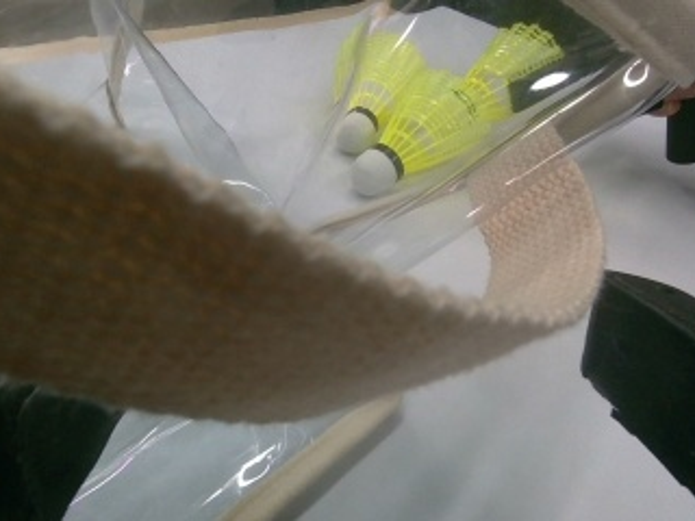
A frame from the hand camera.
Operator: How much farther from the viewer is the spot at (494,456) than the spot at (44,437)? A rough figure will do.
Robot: 97 mm
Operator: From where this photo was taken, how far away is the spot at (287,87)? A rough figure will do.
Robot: 372 mm
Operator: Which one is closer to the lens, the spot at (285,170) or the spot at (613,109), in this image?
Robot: the spot at (613,109)
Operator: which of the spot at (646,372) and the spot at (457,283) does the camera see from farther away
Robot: the spot at (457,283)
